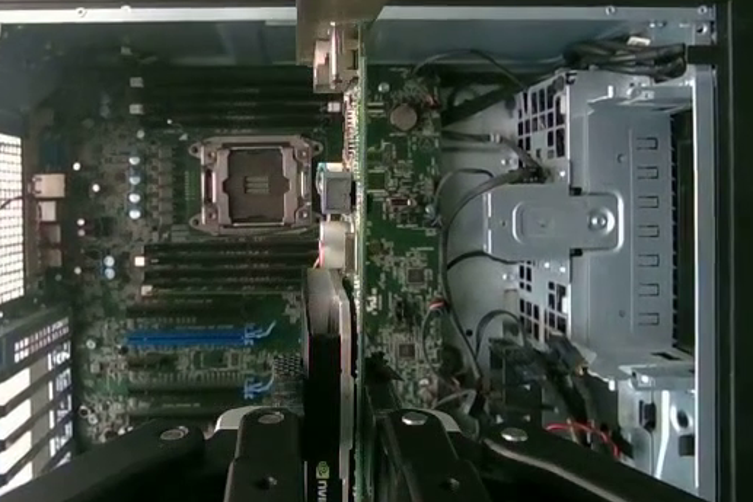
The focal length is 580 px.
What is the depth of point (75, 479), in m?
0.084
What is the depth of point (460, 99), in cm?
45.9
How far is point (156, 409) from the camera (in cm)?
44.1
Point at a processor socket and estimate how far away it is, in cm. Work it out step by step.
Location: (254, 175)
Endpoints: (254, 136), (254, 232)
Apparent size = 232 - 136 = 96 px
Physical size ~ 7.4 cm
Distance = focal length * physical size / apparent size = 580 * 7.4 / 96 = 44.7 cm
